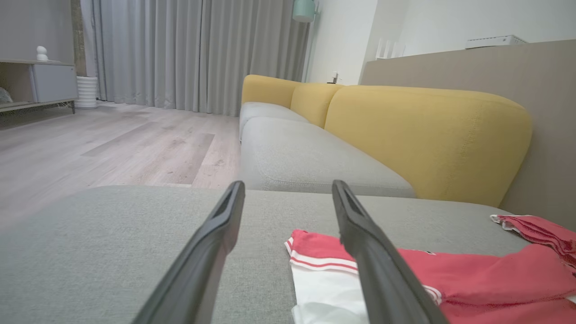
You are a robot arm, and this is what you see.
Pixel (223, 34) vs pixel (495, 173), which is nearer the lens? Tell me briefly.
Pixel (495, 173) is the nearer one.
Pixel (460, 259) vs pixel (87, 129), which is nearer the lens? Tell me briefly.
Pixel (460, 259) is the nearer one.
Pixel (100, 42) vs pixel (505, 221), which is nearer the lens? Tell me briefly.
Pixel (505, 221) is the nearer one.
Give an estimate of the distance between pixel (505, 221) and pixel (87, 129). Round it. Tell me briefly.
My estimate is 2.6 m.
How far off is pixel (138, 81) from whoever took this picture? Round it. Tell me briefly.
About 3.1 m from the camera.
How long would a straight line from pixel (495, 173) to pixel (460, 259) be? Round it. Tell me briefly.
About 0.6 m.
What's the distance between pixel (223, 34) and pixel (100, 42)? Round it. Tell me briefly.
That's roughly 1.6 m.
